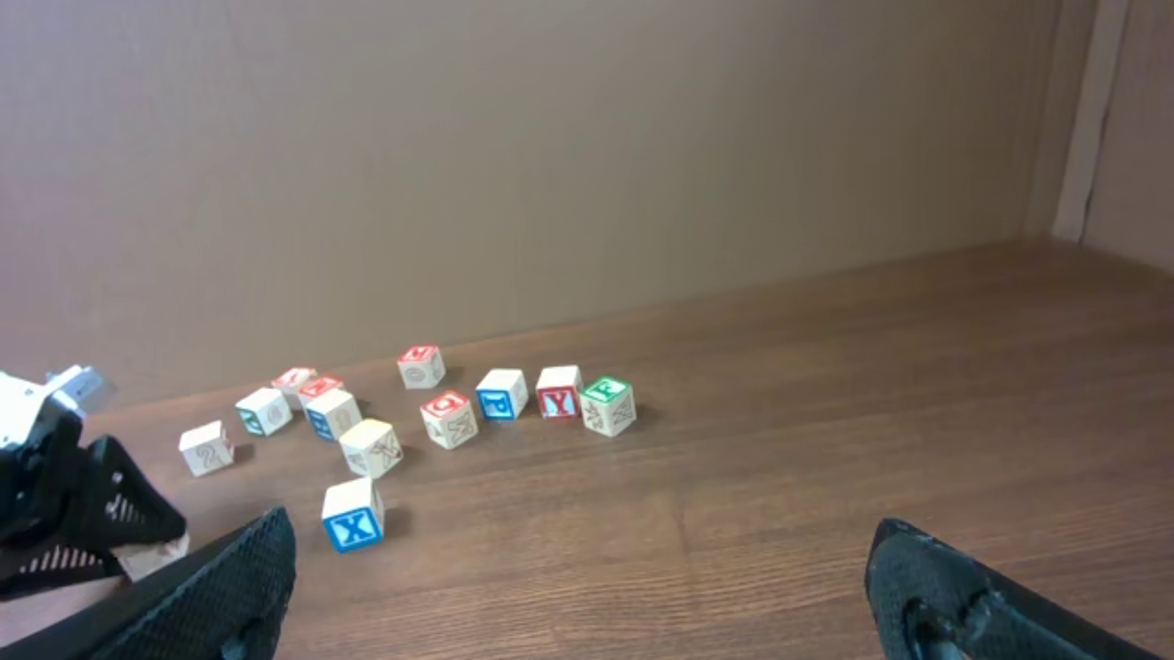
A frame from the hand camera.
If you trim the photo inward from its left edge, which gets cut off first, the red-faced cube at 560,382 or the blue-print cube at 353,506? -> The blue-print cube.
From the camera's view, which of left or right makes the statement 'the red-faced cube at 560,382 lies to the ___ of the blue-print cube at 353,506' untrue? -> Left.
